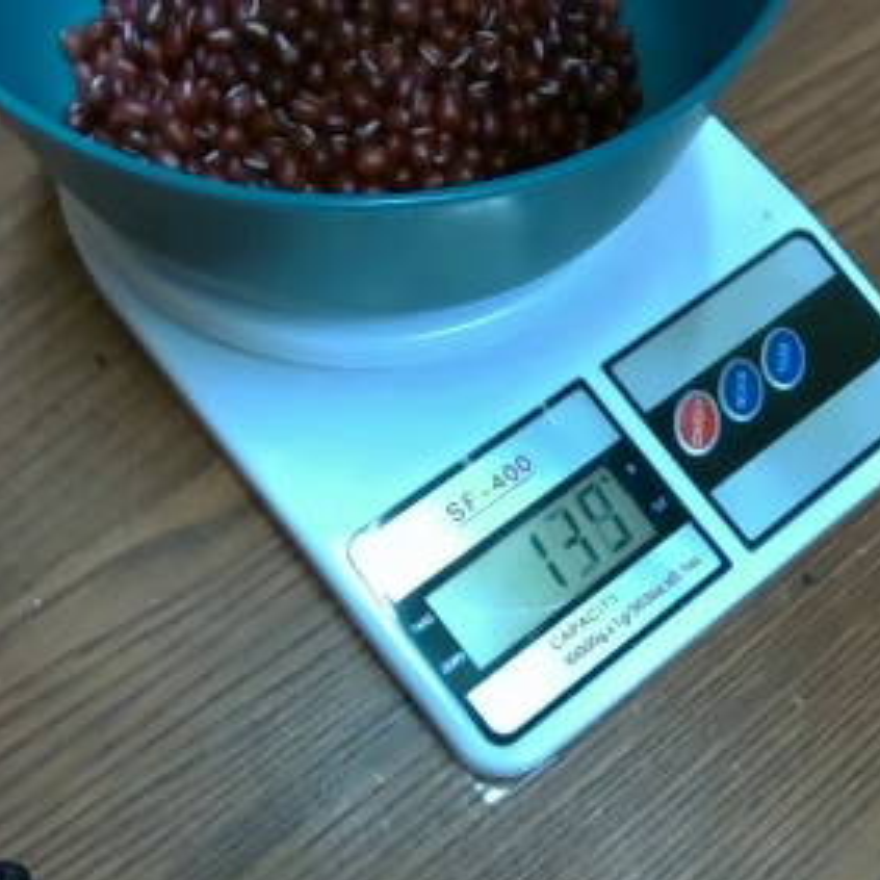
Operator: If you use the round blue MODE button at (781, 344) as a reference, is the scale at (547, 463) on the left or the right in the photo?
Robot: left
Operator: Against the round blue MODE button, is the display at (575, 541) down or up in the picture?
Robot: down
Operator: If the display stays put, which way does the bowl at (413, 251) go to reach it, right or left?
Robot: right
